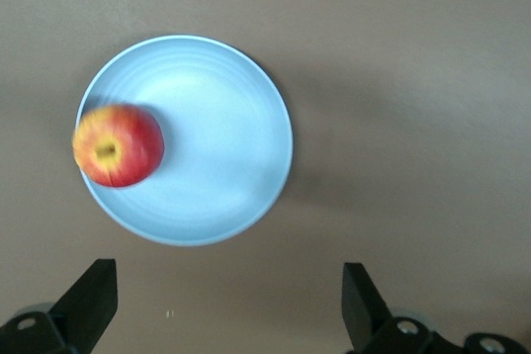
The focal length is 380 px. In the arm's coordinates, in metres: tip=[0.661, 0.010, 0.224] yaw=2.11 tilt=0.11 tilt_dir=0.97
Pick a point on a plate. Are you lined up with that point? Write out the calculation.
Plate: pixel (221, 154)
Going straight down, the gripper lands at: (233, 161)
Gap right in the image ≈ -0.011 m
Gap up in the image ≈ 0.008 m
Image right, in the arm's axes = (cos(yaw), sin(yaw)) = (cos(2.11), sin(2.11)) = (-0.513, 0.858)
Image up, in the arm's axes = (-sin(yaw), cos(yaw)) = (-0.858, -0.513)
Move = gap right × image right + gap up × image up = -0.011 × (-0.513, 0.858) + 0.008 × (-0.858, -0.513) = (-0.001, -0.014) m
Goal = tip + move = (0.661, 0.010) + (-0.001, -0.014) = (0.660, -0.004) m
Distance to move = √((-0.001)² + (-0.014)²) = 0.014 m
Lined up (within 0.02 m)? 0.014 < 0.02, so yes
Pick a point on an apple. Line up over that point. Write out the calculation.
Apple: pixel (118, 145)
Going straight down, the gripper lands at: (233, 161)
Gap right in the image ≈ -0.095 m
Gap up in the image ≈ 0.028 m
Image right, in the arm's axes = (cos(yaw), sin(yaw)) = (cos(2.11), sin(2.11)) = (-0.513, 0.858)
Image up, in the arm's axes = (-sin(yaw), cos(yaw)) = (-0.858, -0.513)
Move = gap right × image right + gap up × image up = -0.095 × (-0.513, 0.858) + 0.028 × (-0.858, -0.513) = (0.025, -0.096) m
Goal = tip + move = (0.661, 0.010) + (0.025, -0.096) = (0.686, -0.086) m
Distance to move = √(0.025² + (-0.096)²) = 0.099 m
Lined up already (within 0.02 m)? 0.099 ≥ 0.02, so no
